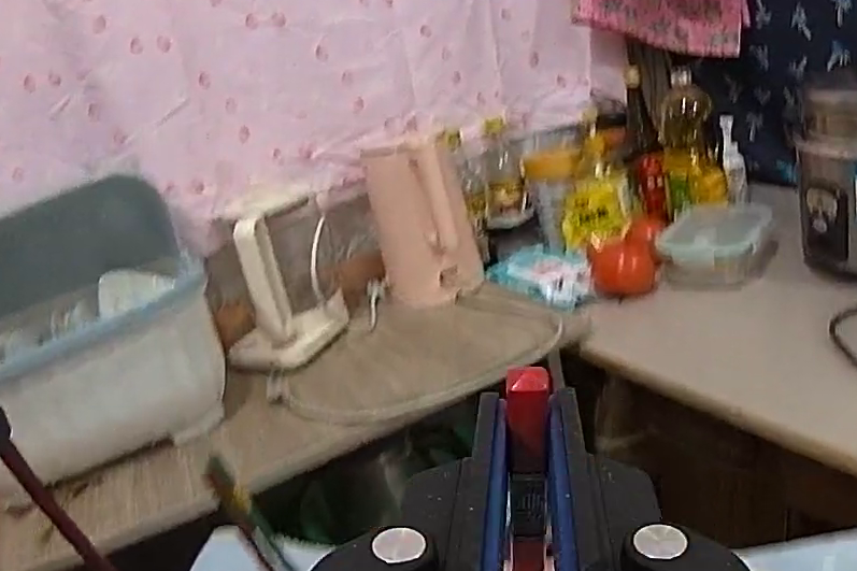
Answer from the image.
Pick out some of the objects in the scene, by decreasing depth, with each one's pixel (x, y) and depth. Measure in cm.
1. cooking oil bottle: [504, 180], 119.1 cm
2. clear plastic container: [550, 173], 111.1 cm
3. cooking oil bottle: [686, 109], 106.8 cm
4. pink electric kettle: [426, 233], 96.2 cm
5. red tomato: [624, 267], 94.9 cm
6. clear plastic container: [716, 245], 90.9 cm

